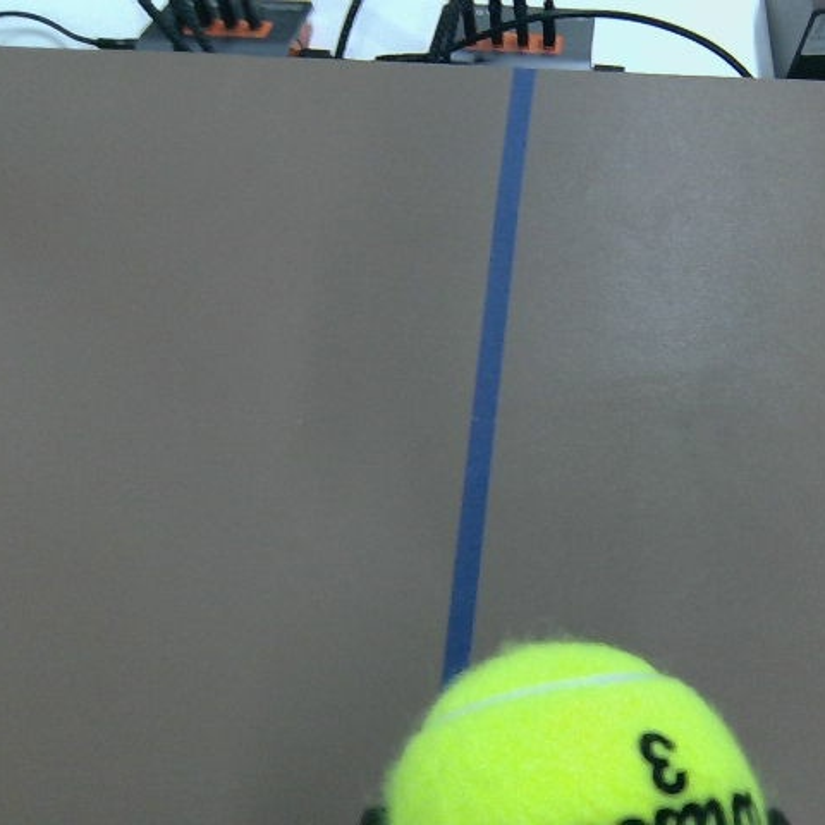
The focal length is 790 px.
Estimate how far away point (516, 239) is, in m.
0.36
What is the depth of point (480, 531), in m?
0.33
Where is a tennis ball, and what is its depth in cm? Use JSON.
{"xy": [559, 731], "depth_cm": 13.1}
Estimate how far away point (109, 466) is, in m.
0.34
